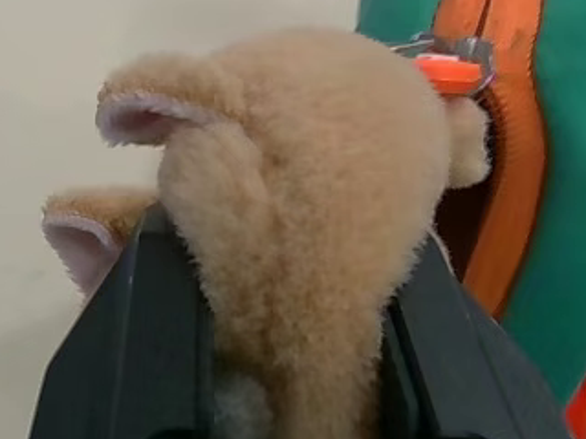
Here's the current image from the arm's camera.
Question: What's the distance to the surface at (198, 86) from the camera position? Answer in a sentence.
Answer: The depth is 7.5 cm.

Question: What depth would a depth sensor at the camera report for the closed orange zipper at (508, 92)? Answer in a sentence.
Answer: The depth is 11.3 cm.

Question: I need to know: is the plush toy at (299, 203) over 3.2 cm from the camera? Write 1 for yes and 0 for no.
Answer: 1

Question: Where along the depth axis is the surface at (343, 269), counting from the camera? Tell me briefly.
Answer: Estimated at 6.7 cm.

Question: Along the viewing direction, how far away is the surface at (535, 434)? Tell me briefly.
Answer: Estimated at 6.3 cm.

